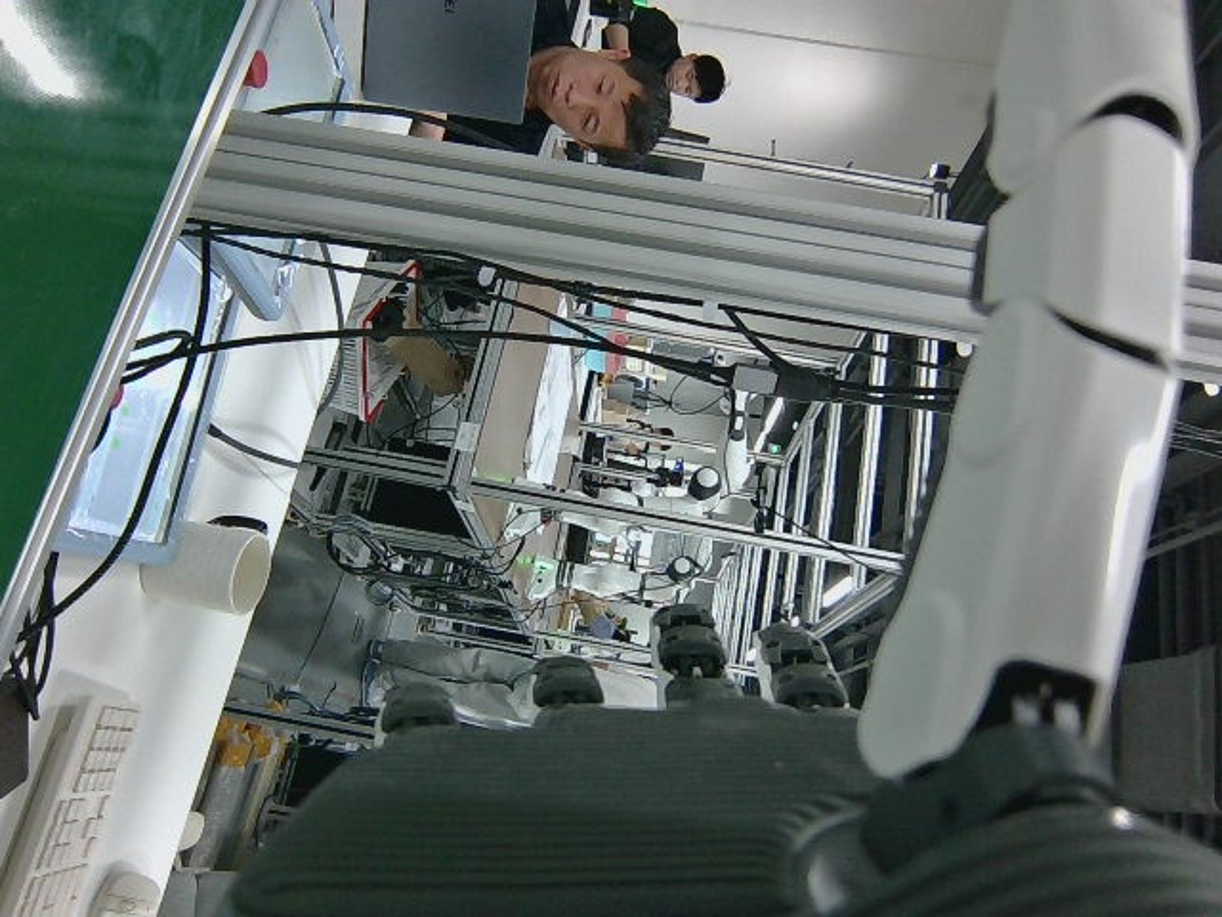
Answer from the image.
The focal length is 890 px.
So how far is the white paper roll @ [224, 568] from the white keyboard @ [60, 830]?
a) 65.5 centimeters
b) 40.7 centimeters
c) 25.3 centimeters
c
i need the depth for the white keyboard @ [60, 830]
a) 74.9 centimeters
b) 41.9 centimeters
a
